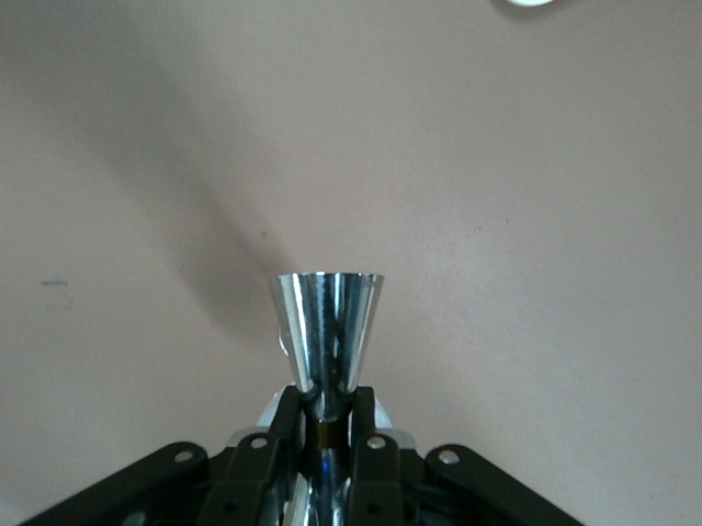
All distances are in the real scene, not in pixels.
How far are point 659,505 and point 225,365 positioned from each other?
1.555 ft

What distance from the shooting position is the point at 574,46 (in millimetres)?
302

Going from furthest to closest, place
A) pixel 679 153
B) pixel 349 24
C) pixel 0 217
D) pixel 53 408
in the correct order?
1. pixel 53 408
2. pixel 679 153
3. pixel 0 217
4. pixel 349 24

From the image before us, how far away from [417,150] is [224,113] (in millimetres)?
141

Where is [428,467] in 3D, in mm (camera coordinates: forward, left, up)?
(109, -19, -52)

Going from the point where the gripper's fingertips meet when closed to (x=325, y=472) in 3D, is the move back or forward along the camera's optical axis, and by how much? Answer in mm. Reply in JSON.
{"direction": "back", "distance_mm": 33}

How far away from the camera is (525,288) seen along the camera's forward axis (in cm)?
35.9

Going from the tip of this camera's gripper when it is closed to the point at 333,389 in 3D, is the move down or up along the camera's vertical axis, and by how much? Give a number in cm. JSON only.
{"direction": "up", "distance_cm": 2.4}

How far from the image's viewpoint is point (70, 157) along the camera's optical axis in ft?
0.979

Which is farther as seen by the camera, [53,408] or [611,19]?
[53,408]

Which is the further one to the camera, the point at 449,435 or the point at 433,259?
the point at 449,435

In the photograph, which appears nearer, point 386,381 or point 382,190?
point 382,190

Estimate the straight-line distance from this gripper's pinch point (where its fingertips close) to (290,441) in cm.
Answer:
3.8

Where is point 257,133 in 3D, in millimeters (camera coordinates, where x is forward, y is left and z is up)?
(304, 70, 97)

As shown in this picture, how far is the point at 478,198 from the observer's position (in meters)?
0.331

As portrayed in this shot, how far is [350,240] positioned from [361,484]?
25.0 cm

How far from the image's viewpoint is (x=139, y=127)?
0.972ft

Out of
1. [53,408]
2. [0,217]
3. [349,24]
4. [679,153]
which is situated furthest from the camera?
[53,408]

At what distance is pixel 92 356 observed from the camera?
346 millimetres

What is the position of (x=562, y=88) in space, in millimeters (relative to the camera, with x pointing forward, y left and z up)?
(310, -153, 132)

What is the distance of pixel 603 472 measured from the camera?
0.429 metres

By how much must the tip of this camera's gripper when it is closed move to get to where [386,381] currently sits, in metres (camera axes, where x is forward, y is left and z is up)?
(0.211, -0.039, -0.039)

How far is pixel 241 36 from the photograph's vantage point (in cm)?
28.4

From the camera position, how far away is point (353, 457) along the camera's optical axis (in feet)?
0.368

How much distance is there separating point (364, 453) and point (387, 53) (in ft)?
0.886

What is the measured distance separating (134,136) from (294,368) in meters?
0.245

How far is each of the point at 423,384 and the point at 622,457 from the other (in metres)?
0.230
